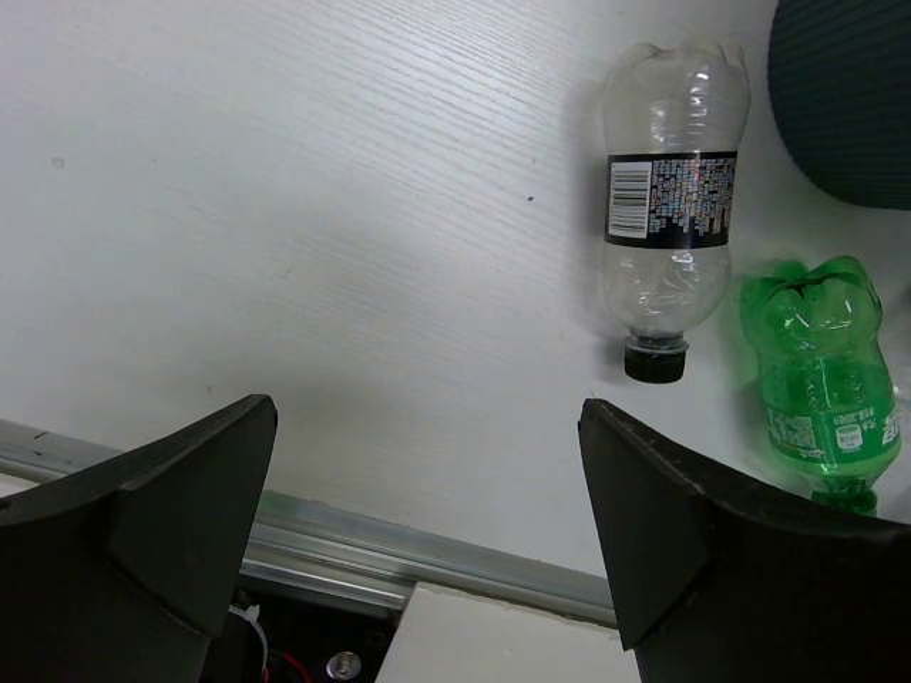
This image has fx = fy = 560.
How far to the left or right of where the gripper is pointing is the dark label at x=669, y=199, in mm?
Looks like 101 millimetres right.
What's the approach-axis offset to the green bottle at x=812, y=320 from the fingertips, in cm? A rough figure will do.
Around 10 centimetres to go.
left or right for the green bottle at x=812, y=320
The answer is right.
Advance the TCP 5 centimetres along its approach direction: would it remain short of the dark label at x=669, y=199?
Yep
